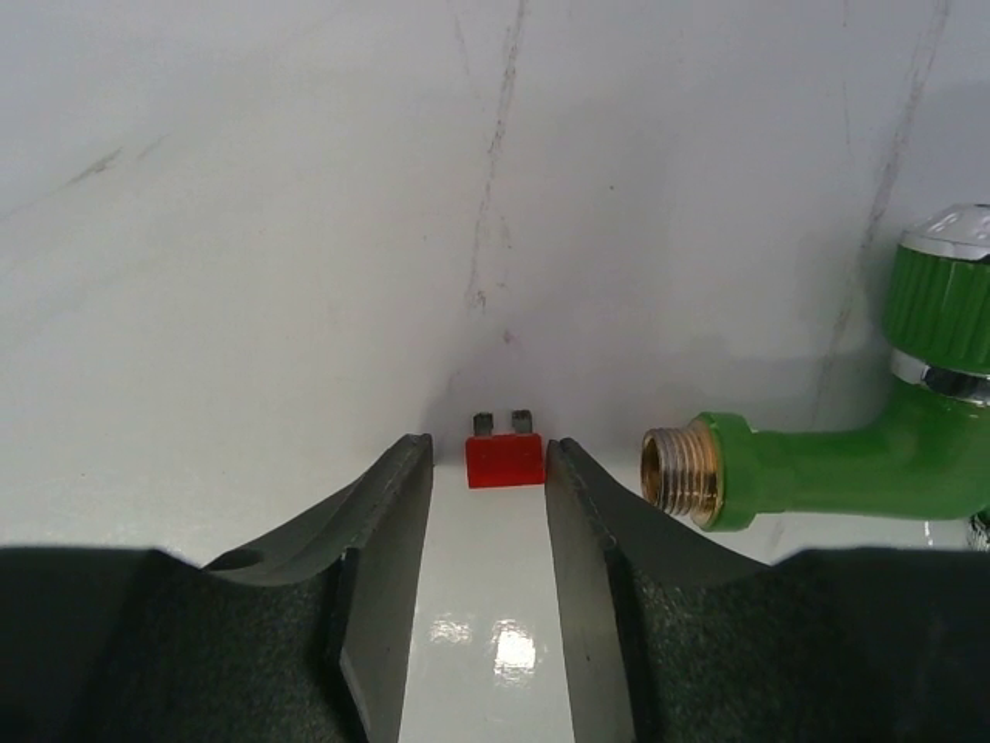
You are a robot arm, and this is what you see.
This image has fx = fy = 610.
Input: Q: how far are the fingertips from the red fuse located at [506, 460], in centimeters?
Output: about 0.8 cm
